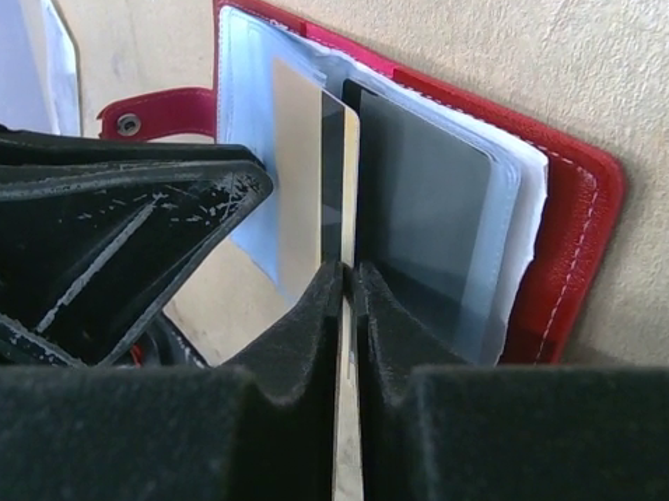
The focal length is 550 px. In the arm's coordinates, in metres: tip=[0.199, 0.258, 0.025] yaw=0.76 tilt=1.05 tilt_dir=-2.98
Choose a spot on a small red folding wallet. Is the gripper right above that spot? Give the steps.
Small red folding wallet: pixel (587, 184)
Going straight down, the gripper lands at: (391, 256)
Error right in the image ≈ 0.058 m
Error up in the image ≈ 0.039 m
Image right, in the arm's axes = (cos(yaw), sin(yaw)) = (cos(0.76), sin(0.76)) = (0.725, 0.689)
Image up, in the arm's axes = (-sin(yaw), cos(yaw)) = (-0.689, 0.725)
Move = error right × image right + error up × image up = 0.058 × (0.725, 0.689) + 0.039 × (-0.689, 0.725) = (0.015, 0.068) m
Goal = tip + move = (0.199, 0.258) + (0.015, 0.068) = (0.214, 0.326) m
Length of the move = √(0.015² + 0.068²) = 0.070 m
Lined up (within 0.02 m)? 0.070 ≥ 0.02, so no
